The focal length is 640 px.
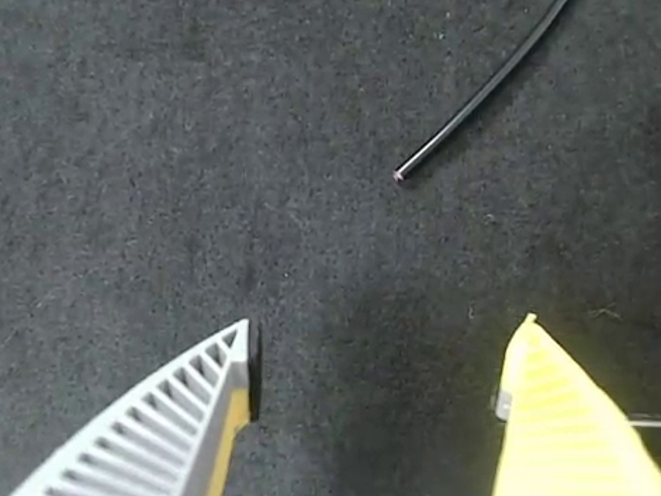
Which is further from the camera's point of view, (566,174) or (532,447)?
(566,174)

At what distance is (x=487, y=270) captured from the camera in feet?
0.529

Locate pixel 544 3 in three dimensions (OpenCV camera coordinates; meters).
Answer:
(0.056, -0.065, 0.173)

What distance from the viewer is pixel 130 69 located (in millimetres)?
175

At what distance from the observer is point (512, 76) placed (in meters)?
0.170

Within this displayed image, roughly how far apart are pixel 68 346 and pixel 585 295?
13.0 cm

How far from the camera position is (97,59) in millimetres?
176

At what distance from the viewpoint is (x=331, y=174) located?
16.7 cm

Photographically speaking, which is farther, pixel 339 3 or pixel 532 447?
pixel 339 3

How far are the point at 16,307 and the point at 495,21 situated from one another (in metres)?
0.147

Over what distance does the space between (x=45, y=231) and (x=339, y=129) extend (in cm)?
8.3

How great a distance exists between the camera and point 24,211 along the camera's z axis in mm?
169

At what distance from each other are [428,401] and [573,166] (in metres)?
0.069

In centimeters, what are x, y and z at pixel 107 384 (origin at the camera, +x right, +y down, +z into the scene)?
(-5.7, 3.5, 16.0)

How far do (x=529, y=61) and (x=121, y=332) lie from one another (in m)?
0.127

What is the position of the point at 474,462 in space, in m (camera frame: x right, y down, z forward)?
(0.034, 0.050, 0.153)

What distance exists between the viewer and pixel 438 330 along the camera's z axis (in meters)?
0.159

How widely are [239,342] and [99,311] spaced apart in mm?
63

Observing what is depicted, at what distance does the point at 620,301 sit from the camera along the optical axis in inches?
6.25

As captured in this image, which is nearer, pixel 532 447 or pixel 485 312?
pixel 532 447

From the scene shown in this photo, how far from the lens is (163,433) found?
0.096 m
